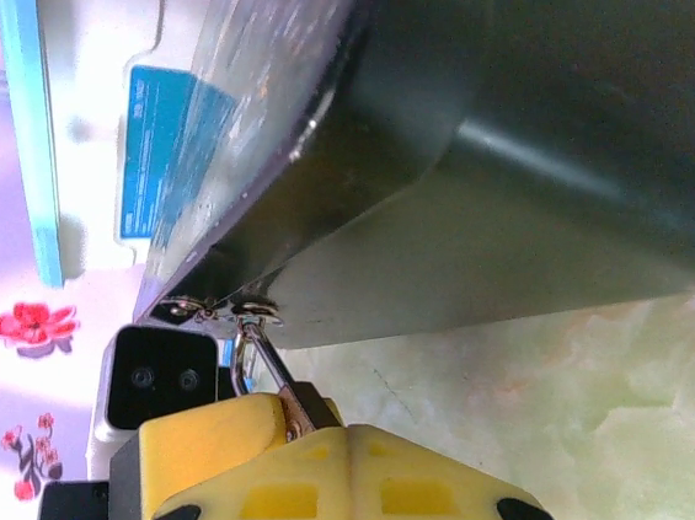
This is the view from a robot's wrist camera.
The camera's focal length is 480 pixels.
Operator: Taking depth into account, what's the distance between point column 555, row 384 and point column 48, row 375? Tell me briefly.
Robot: Straight line: 76.1 centimeters.
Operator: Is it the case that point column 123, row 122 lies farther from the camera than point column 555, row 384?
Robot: Yes
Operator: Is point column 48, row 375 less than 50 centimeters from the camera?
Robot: No
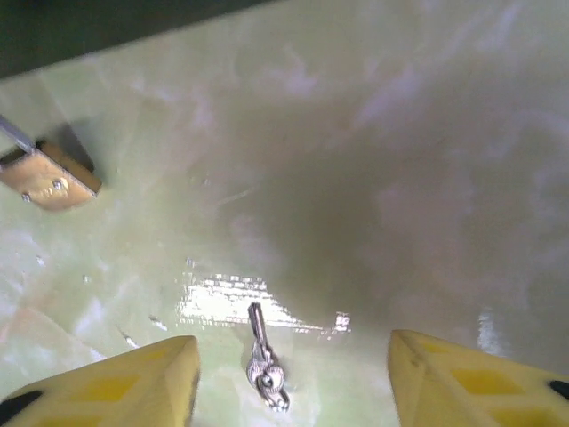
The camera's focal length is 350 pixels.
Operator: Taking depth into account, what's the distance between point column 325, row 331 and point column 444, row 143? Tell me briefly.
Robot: Straight line: 7.2 centimeters.
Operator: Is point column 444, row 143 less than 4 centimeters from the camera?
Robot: No
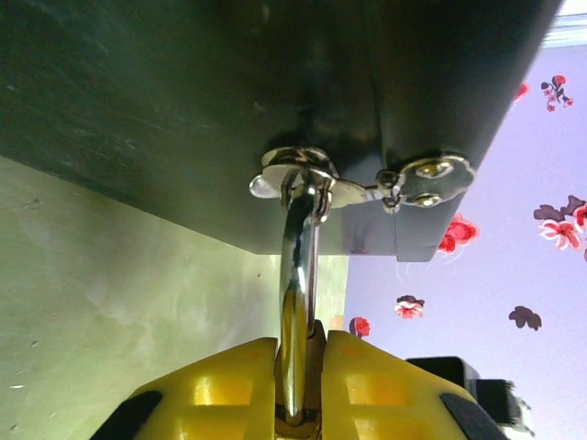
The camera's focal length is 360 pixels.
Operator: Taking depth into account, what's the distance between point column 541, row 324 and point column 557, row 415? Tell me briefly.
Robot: Straight line: 12.1 centimeters.
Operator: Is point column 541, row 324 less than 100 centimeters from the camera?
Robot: Yes
